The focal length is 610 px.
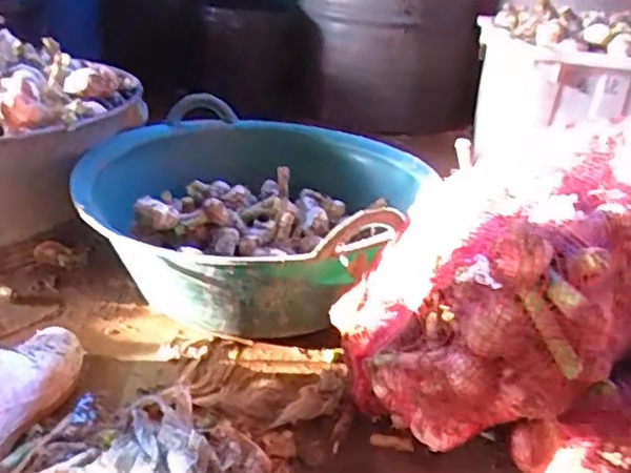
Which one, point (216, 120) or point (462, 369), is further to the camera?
point (216, 120)

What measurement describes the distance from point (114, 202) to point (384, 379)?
1.526 ft

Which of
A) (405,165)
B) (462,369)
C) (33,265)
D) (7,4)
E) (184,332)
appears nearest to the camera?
(462,369)

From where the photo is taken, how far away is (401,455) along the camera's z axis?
2.219ft

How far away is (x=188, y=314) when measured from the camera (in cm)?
81.2

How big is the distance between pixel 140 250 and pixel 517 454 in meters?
0.47

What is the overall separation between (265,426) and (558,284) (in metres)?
0.37

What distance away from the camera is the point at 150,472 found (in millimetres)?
532

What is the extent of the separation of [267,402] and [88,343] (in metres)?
0.27

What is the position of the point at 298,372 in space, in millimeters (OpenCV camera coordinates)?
(-23, 177, 791)

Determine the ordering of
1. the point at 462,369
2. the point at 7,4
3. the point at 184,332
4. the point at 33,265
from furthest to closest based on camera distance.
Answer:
the point at 7,4 > the point at 33,265 > the point at 184,332 > the point at 462,369

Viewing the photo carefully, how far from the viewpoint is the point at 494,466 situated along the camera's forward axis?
2.206 ft

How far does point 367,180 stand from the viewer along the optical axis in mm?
1070

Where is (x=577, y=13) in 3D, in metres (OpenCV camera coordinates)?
(0.584, -0.497, 1.354)

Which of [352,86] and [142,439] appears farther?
[352,86]

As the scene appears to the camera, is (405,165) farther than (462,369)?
Yes

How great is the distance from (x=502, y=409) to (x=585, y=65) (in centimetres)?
72.8

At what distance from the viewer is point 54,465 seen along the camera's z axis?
1.880 feet

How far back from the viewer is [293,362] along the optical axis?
0.81m

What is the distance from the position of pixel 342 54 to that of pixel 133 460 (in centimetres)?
141.2

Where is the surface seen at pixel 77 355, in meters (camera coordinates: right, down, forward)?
(-0.283, 0.142, 0.723)

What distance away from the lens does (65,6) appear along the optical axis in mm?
1660

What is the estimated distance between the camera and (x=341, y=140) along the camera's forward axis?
1.11m
